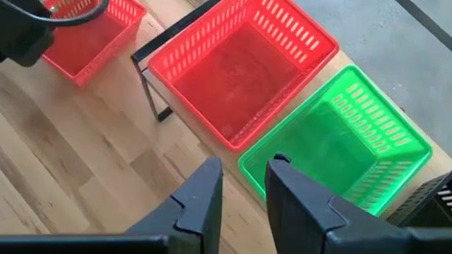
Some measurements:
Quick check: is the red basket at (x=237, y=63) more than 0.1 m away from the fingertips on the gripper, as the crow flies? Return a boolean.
true

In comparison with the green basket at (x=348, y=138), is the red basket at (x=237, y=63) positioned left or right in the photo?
left

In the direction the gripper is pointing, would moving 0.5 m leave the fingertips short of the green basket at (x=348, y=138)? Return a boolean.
false

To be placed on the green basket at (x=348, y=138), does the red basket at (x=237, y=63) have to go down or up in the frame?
down

